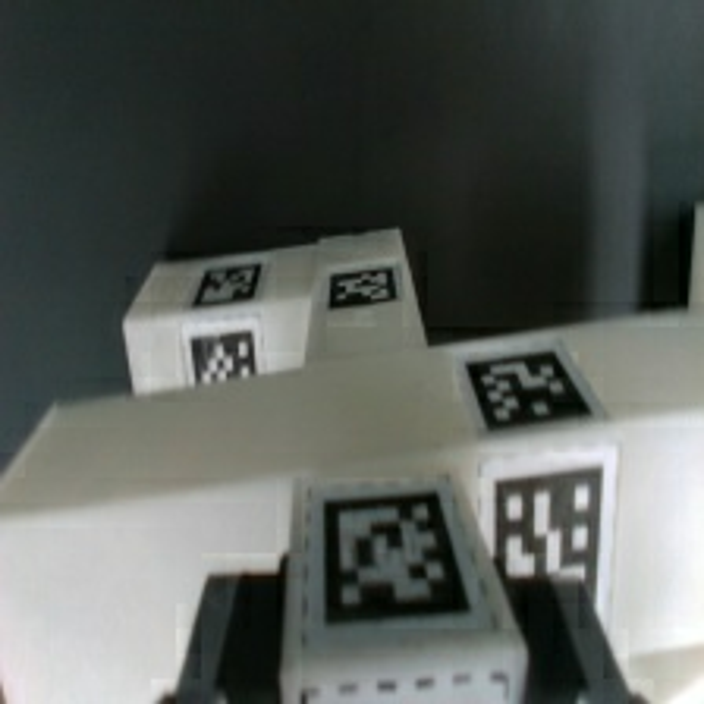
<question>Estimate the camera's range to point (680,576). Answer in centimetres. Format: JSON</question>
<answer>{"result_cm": 9.5}</answer>
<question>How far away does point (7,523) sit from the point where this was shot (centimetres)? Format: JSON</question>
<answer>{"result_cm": 9.2}</answer>
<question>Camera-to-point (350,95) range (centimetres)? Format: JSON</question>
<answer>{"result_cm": 17.5}</answer>
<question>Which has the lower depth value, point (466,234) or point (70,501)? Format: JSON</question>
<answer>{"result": "point (70,501)"}</answer>
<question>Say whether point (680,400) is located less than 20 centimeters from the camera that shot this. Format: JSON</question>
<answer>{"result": true}</answer>
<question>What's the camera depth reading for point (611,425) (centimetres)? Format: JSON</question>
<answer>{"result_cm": 9.0}</answer>
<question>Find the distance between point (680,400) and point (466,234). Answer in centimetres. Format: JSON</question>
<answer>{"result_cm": 9.9}</answer>
